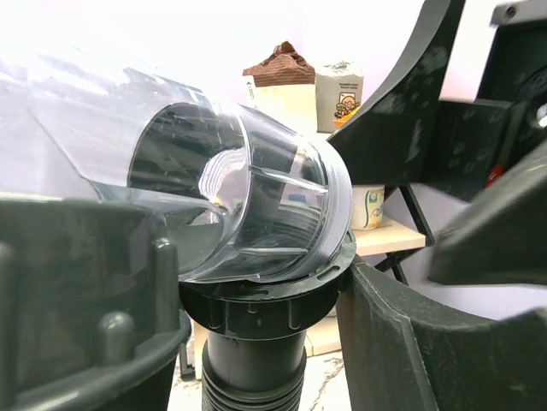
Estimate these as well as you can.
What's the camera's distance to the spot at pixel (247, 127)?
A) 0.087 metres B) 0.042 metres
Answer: A
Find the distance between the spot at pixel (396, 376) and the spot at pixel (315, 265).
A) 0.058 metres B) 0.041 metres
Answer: B
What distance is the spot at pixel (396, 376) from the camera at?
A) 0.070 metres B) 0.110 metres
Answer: A
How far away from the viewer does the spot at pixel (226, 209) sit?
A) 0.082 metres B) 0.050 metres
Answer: A
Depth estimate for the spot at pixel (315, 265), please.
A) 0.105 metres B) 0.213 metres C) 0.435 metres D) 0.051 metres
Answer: A
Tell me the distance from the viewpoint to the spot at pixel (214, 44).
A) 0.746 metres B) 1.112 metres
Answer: A
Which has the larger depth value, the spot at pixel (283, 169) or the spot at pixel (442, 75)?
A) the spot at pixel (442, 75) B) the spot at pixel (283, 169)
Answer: A
